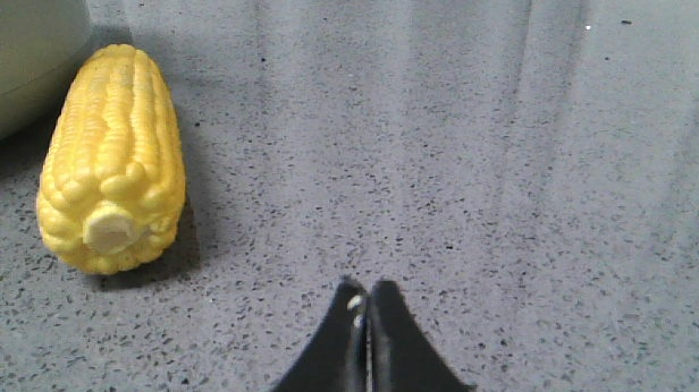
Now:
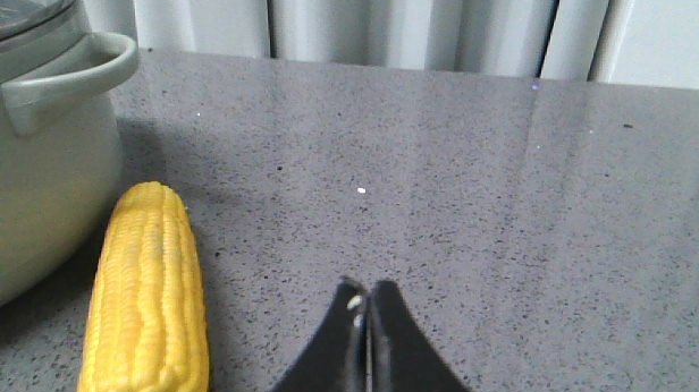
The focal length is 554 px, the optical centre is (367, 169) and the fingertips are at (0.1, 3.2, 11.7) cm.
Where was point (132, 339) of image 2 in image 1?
[95, 137]
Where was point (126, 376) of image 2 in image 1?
[88, 167]
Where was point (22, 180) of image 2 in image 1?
out of view
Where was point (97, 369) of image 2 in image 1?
[56, 166]
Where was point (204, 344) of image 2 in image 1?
[180, 164]
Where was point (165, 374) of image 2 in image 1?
[132, 168]
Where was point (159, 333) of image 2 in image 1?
[126, 135]
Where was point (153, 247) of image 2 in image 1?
[122, 78]
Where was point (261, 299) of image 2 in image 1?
[245, 157]
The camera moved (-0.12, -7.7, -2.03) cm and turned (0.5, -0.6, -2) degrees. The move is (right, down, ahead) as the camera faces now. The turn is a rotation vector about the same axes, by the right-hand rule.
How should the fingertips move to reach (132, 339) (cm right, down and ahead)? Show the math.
Same point in image 1: (95, 137)
Lens distortion: small
Without the rotation = (95, 137) rotated by (-0.5, 0.6, 2) degrees = (103, 133)
Parallax in y = 133 − 339 = -206 px
Pixels from centre = 133 − 169 = -36 px
Depth = (focal length × move down − pixels from centre × move ahead) / parallax = (554 × (-7.7) − (-36) × (-2.03)) / (-206) = (-4265.8 − 73.08) / (-206) = -4338.88 / (-206) = 21.1 cm
Right of the camera = (x − centre x) × depth / focal length = (132 − 367) × 21.1 / 554 = -9.0 cm
Down from the camera = (y − centre y) × depth / focal length = (339 − 169) × 21.1 / 554 = 6.5 cm
From the fingertips = (right, down, depth) − fingertips = (-9.0, 6.5, 21.1) − (0.1, 3.2, 11.7) = (-9.1, 3.3, 9.4) cm
Between the fingers? no
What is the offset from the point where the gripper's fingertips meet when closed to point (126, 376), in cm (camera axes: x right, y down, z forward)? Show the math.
Same point in image 1: (88, 167)
Lens distortion: small
Without the rotation = (88, 167) rotated by (-0.5, 0.6, 2) degrees = (95, 162)
Parallax in y = 162 − 376 = -214 px
Pixels from centre = 162 − 169 = -7 px
Depth = (focal length × move down − pixels from centre × move ahead) / parallax = (554 × (-7.7) − (-7) × (-2.03)) / (-214) = (-4265.8 − 14.21) / (-214) = -4280.01 / (-214) = 20.0 cm
Right of the camera = (x − centre x) × depth / focal length = (126 − 367) × 20.0 / 554 = -8.7 cm
Down from the camera = (y − centre y) × depth / focal length = (376 − 169) × 20.0 / 554 = 7.5 cm
From the fingertips = (right, down, depth) − fingertips = (-8.7, 7.5, 20.0) − (0.1, 3.2, 11.7) = (-8.8, 4.3, 8.3) cm
Between the fingers? no
